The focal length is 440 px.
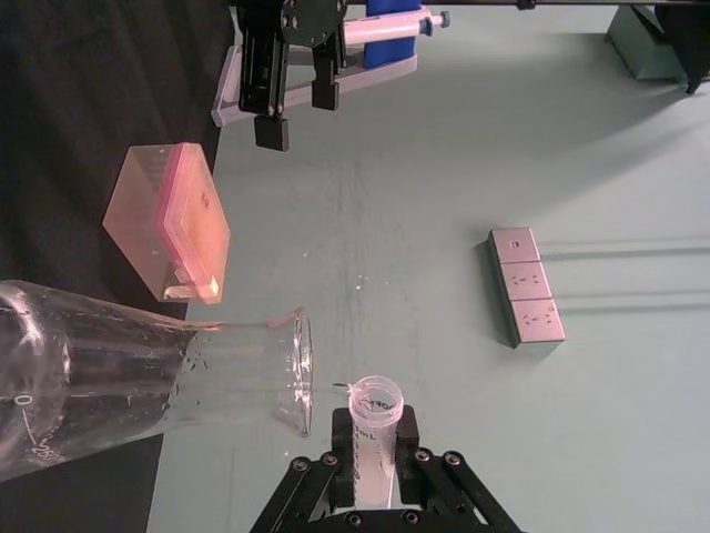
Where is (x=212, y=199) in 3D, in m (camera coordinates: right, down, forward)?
(-0.121, -0.059, 0.377)

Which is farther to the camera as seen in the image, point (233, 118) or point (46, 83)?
point (233, 118)

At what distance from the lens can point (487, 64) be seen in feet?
4.225

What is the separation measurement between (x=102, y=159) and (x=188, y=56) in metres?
0.233

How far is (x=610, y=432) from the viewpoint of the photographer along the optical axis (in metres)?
0.746

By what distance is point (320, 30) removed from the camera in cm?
25.2

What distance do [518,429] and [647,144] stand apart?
0.846 m

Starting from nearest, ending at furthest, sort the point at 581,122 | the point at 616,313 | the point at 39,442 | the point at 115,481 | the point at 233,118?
the point at 39,442 → the point at 115,481 → the point at 233,118 → the point at 616,313 → the point at 581,122

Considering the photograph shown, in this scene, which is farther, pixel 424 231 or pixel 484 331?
pixel 424 231

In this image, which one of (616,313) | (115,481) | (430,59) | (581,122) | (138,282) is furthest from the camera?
(430,59)

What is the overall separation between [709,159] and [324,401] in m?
1.116

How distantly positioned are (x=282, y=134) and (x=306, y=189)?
30.66 inches

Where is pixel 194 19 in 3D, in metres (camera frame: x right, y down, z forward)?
(-0.183, -0.287, 0.502)

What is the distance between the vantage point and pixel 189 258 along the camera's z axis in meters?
0.337

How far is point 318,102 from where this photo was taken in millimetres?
311

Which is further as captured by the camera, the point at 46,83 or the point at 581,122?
the point at 581,122

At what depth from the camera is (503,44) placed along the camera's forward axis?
1.345 meters

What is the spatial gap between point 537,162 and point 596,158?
155 millimetres

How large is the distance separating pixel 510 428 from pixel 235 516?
1.553 ft

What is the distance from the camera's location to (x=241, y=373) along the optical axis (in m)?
0.137

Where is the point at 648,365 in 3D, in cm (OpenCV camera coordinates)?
(55.2, 18.4, 80.9)

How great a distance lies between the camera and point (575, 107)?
1.192 metres

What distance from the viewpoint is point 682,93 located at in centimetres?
122.1
